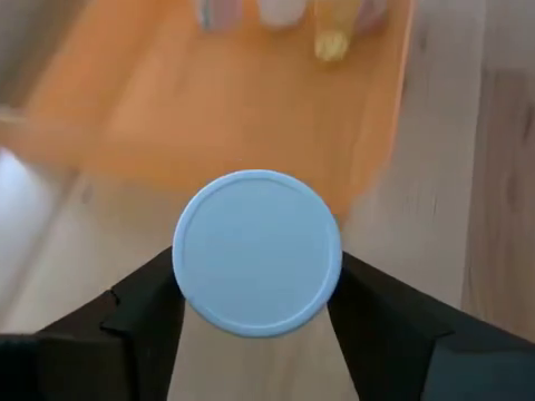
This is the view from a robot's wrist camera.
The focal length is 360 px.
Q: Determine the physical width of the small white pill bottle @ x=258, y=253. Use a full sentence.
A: To grasp the small white pill bottle @ x=258, y=253, the gripper must open about 36mm.
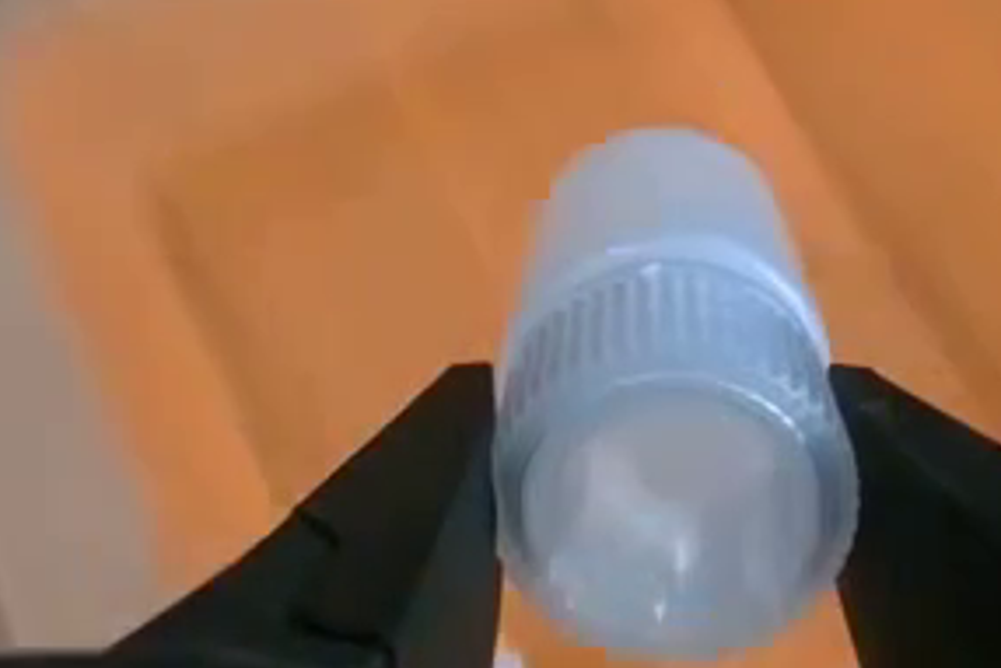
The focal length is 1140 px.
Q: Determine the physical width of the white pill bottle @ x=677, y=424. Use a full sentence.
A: To grasp the white pill bottle @ x=677, y=424, the gripper must open about 29mm.
